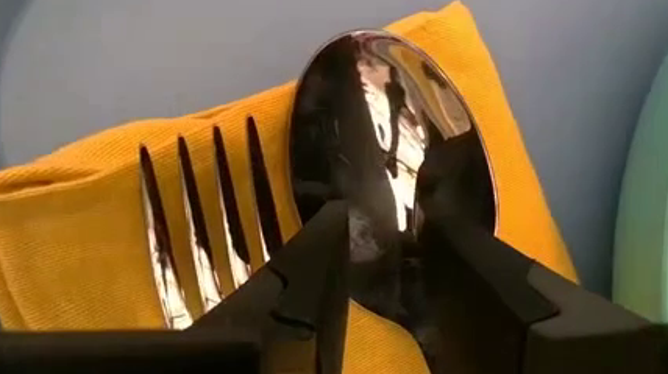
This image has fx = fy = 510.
### Could you estimate how far the spoon is from the fingertips of the gripper?
1. 2.2 cm 2. 0.5 cm 3. 4.5 cm 4. 1.1 cm
1

### Where is the fork left-right relative to the gripper fingers, and how far?
1. right by 4.0 cm 2. left by 4.0 cm
2

### What is the Euclidean distance from the gripper fingertips to the yellow napkin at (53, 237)?
1. 2.2 cm 2. 3.1 cm 3. 4.4 cm 4. 6.2 cm
4

